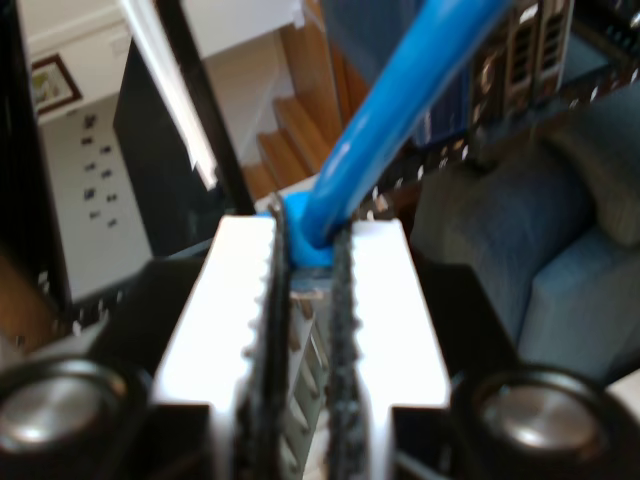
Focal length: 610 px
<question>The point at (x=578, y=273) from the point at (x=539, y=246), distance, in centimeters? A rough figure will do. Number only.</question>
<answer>8</answer>
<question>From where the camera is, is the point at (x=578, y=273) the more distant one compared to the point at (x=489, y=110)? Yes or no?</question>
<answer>Yes</answer>
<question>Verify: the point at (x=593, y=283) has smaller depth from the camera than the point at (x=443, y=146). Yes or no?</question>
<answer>No</answer>
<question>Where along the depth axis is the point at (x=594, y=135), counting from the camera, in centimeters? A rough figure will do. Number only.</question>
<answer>109</answer>
